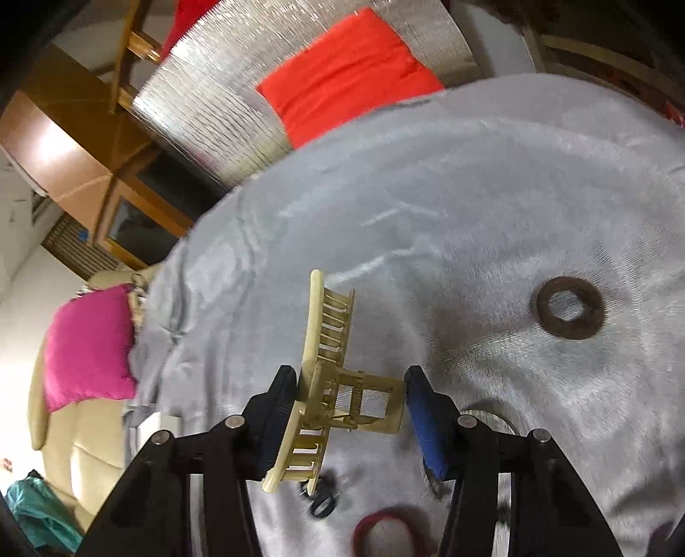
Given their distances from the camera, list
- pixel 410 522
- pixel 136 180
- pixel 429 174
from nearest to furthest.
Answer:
pixel 410 522
pixel 429 174
pixel 136 180

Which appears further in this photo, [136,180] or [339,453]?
[136,180]

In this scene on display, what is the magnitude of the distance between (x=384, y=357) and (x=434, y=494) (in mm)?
103

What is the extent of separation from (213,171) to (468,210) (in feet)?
3.062

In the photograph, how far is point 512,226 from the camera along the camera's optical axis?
0.171 metres

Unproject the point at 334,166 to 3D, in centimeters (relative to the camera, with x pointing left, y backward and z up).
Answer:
(2.2, -43.0, 24.5)

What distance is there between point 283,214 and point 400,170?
0.229 meters

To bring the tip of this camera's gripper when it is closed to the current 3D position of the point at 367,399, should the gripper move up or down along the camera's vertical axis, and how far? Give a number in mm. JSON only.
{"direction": "down", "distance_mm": 32}

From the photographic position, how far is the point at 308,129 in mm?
532

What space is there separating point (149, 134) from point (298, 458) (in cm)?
107.1

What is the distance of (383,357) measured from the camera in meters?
0.188

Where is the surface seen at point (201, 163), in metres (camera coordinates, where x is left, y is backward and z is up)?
(0.531, -0.753, 0.506)

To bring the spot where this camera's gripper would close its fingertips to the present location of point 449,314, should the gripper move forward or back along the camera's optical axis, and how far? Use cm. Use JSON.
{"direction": "forward", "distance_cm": 4.1}

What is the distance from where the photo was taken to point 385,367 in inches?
7.19

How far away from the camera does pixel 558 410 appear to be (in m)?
0.099

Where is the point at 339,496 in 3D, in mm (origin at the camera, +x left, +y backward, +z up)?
(5, -151, -139)

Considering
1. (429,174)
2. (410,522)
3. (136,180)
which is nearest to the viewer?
(410,522)

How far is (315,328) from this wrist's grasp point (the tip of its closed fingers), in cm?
2.9

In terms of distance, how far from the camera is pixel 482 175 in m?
0.213

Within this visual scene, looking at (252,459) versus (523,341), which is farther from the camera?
(523,341)

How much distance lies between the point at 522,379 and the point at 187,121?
1.022 meters

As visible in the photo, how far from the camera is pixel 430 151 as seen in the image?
281mm

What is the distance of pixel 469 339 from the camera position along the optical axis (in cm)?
15.2

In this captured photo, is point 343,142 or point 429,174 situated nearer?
point 429,174

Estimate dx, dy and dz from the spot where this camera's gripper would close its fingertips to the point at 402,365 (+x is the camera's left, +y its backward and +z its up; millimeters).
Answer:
(-37, -45, -7)

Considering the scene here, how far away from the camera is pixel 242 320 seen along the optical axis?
0.357 m

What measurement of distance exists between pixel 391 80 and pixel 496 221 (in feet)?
1.609
